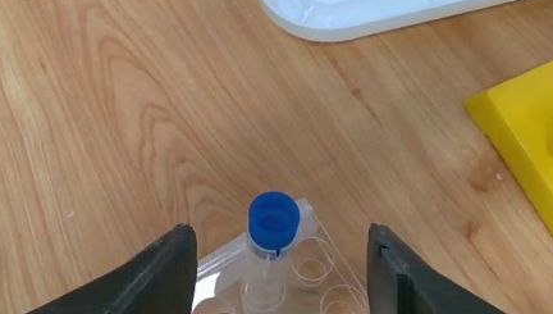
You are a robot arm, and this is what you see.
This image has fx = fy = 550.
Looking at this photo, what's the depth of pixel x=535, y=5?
25.5 cm
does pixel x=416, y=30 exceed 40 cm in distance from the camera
No
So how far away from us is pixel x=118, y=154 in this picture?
23.8 cm
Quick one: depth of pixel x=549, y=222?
21.2 cm
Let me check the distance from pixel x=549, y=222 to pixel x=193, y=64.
16.6 cm
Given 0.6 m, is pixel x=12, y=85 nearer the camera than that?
Yes
